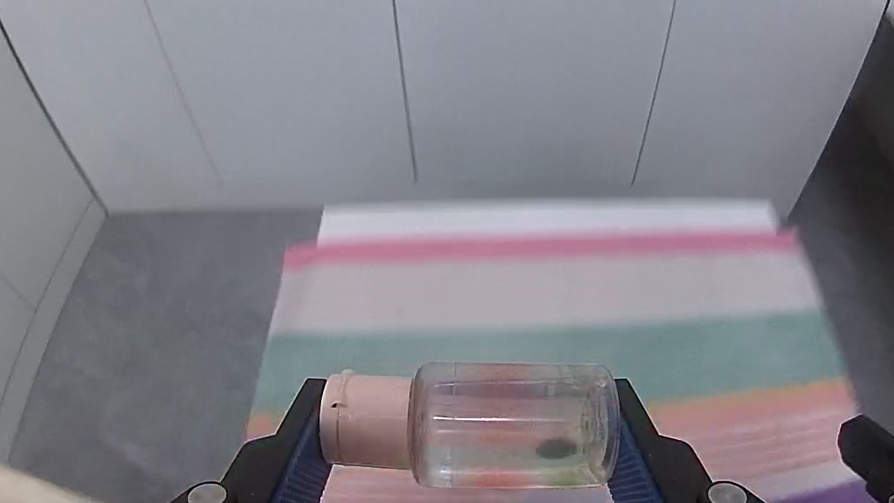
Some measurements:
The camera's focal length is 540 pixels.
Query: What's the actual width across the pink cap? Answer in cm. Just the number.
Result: 1.8
